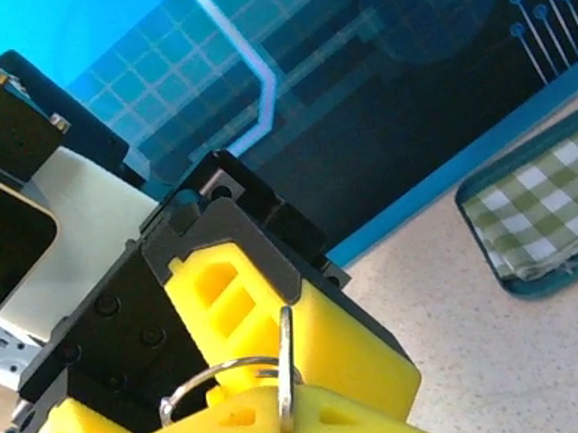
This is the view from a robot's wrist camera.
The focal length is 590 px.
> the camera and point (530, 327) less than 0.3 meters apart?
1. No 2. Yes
1. No
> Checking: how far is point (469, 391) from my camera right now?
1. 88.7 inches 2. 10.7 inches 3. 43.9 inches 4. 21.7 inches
4. 21.7 inches
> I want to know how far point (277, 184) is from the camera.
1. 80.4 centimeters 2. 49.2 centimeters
1. 80.4 centimeters
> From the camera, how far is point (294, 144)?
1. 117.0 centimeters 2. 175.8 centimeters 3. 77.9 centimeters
3. 77.9 centimeters
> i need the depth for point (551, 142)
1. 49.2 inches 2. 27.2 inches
2. 27.2 inches
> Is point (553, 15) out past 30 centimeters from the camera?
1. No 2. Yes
2. Yes
